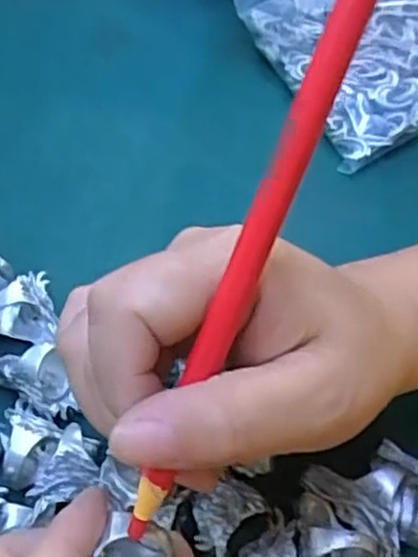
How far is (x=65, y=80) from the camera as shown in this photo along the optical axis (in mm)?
406

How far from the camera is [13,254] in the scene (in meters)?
0.340

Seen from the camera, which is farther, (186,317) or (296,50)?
(296,50)

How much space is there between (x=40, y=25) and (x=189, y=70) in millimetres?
98

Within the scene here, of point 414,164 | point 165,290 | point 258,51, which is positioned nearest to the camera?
point 165,290

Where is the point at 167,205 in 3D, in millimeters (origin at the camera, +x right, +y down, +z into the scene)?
(-22, -38, 368)

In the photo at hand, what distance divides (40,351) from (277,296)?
0.123 metres

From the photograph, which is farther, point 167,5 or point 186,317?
point 167,5

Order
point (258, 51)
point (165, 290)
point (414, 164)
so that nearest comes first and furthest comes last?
1. point (165, 290)
2. point (414, 164)
3. point (258, 51)

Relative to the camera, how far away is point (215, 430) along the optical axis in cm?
17.5

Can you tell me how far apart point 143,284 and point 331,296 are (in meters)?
0.055

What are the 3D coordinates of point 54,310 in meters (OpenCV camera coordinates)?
(-0.068, 0.014, 0.310)

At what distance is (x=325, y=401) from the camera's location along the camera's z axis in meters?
0.188

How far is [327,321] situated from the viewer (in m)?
0.196

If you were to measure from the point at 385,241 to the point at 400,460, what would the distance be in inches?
4.50

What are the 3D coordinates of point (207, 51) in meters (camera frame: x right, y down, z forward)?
(-0.002, -0.134, 0.424)

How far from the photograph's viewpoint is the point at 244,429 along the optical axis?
176mm

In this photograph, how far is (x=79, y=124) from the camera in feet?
1.287

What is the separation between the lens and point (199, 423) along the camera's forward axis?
0.175m

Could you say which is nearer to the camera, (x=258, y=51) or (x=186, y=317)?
(x=186, y=317)

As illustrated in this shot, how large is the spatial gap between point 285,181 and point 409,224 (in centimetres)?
19.6

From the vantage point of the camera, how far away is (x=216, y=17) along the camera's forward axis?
1.440 feet

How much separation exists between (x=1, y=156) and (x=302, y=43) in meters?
0.175
